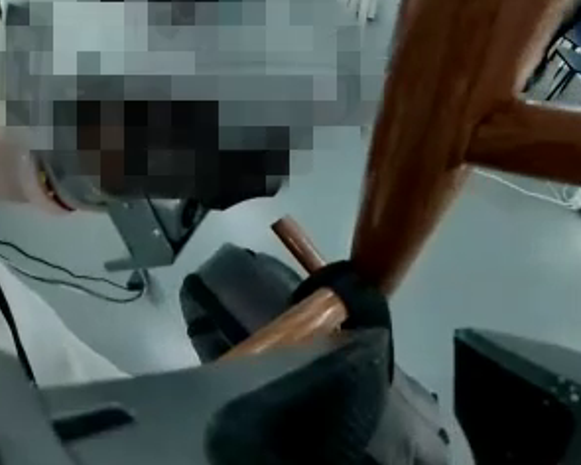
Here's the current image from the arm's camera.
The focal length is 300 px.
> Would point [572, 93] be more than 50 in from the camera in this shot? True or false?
true
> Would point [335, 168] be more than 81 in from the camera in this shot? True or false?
false
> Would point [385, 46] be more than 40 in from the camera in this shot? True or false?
true
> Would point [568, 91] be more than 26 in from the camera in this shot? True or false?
true
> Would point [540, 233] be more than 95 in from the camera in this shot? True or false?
false
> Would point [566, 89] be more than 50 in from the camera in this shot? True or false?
true
